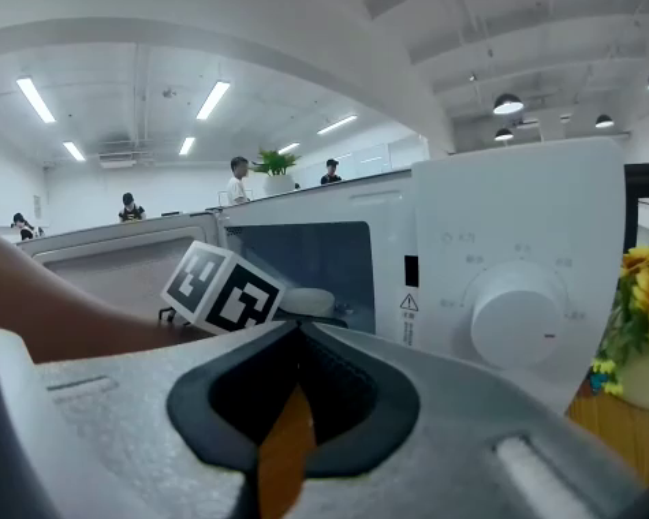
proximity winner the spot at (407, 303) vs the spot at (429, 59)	the spot at (407, 303)
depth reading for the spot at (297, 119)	4.2 metres
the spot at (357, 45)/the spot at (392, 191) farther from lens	the spot at (357, 45)
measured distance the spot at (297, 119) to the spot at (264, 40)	3.7 metres
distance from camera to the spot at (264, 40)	0.9 metres
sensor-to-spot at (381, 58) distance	2.0 metres
